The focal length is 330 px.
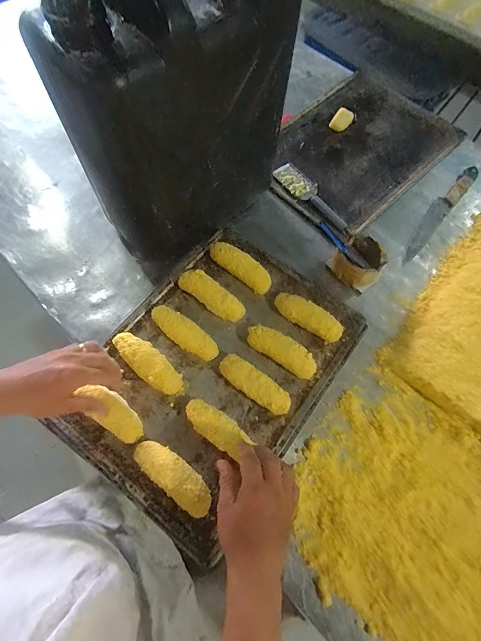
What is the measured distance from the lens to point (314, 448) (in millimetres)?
526

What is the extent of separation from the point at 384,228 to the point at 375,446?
44.3 centimetres

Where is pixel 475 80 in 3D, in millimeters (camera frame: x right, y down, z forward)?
(1113, -1137, 1579)

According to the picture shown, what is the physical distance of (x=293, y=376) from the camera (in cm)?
55.6

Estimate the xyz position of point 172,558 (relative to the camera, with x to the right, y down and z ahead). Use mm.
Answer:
(-137, 480, 672)

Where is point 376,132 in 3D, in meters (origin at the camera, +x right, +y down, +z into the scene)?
(0.332, -0.459, 0.814)

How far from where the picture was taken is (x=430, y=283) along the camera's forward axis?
0.66 m

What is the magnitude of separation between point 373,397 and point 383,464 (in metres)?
0.11

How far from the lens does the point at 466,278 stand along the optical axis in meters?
0.63

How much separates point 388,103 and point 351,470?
869mm

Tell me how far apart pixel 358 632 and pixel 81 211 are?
841mm

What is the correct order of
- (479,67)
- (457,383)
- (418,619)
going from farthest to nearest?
1. (479,67)
2. (457,383)
3. (418,619)

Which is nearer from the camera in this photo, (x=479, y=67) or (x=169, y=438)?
(x=169, y=438)

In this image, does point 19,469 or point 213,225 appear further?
point 19,469

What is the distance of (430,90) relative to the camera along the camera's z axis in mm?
1679

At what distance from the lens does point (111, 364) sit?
0.46 m

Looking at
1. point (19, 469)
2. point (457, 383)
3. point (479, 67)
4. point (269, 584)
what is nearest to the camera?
point (269, 584)

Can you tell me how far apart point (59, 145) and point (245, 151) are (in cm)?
49.1

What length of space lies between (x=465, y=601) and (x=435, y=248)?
590 millimetres

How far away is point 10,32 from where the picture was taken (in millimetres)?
944

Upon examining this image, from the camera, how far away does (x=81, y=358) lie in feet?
1.44

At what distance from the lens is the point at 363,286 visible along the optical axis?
0.65 meters

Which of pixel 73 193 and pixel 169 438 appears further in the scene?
pixel 73 193
